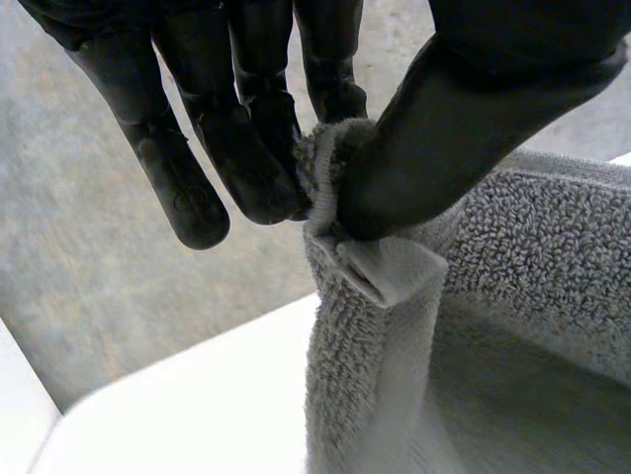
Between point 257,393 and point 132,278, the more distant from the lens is point 132,278.
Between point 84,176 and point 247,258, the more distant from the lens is point 247,258.
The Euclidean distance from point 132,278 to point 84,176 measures 0.154 meters.
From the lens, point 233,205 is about 0.587 meters away.
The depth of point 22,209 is 0.505 meters.
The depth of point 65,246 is 0.528 meters.
